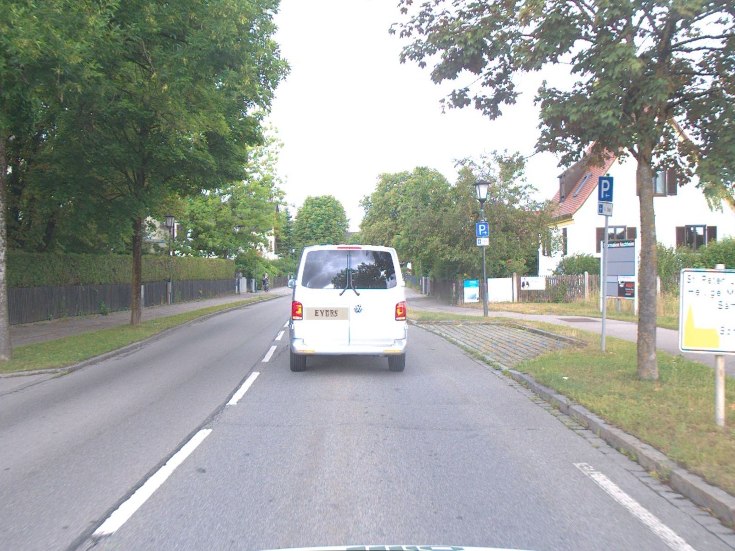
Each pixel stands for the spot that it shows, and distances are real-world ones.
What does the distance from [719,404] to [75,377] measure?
9.44 metres

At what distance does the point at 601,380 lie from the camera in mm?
9655

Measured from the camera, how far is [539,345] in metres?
15.5

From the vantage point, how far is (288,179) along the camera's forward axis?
171 ft

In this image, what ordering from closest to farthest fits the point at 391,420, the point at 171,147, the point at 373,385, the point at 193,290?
the point at 391,420 < the point at 373,385 < the point at 171,147 < the point at 193,290

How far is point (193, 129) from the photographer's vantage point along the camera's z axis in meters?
15.7

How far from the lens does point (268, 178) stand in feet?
162

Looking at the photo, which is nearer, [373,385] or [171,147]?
[373,385]

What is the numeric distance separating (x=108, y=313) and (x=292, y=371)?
18.2 m

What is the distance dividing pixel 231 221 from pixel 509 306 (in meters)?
27.1

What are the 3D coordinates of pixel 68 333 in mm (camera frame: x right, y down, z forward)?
(-8155, 1517, 20248)

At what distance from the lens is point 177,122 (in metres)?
16.0

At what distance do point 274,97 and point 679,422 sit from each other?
8667 mm

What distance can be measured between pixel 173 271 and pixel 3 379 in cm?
2511

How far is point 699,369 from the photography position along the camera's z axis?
10700 mm

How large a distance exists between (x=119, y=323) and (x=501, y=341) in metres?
13.5

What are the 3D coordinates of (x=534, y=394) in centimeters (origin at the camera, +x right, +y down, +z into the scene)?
(221, 150, 980)

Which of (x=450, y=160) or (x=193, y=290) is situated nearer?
(x=450, y=160)

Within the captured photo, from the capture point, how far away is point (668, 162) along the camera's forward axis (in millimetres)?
11087

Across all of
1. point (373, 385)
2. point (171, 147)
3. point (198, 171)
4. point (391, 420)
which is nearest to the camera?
point (391, 420)

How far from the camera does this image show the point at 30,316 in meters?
22.0

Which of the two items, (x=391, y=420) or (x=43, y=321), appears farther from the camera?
(x=43, y=321)

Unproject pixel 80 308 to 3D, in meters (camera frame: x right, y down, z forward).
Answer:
(-9.90, 1.07, 25.54)
